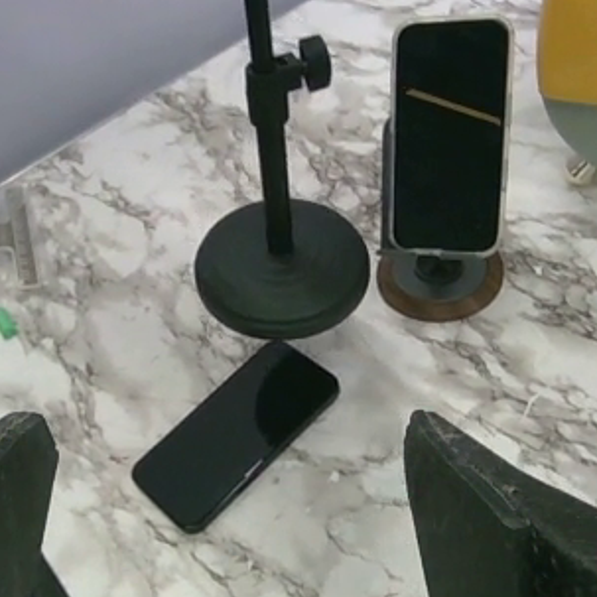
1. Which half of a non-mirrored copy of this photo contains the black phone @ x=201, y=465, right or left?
Left
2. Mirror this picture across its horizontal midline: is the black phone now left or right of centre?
Left
